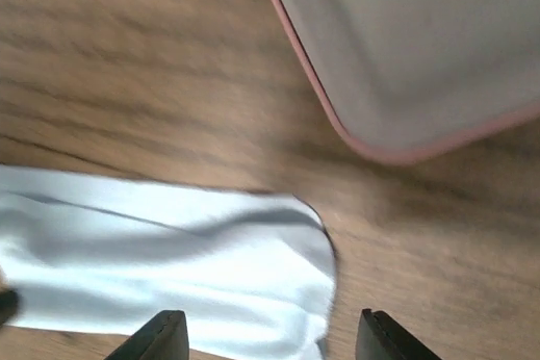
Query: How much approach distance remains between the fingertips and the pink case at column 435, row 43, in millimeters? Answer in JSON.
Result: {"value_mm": 25}
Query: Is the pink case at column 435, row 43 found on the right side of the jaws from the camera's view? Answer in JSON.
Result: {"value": true}
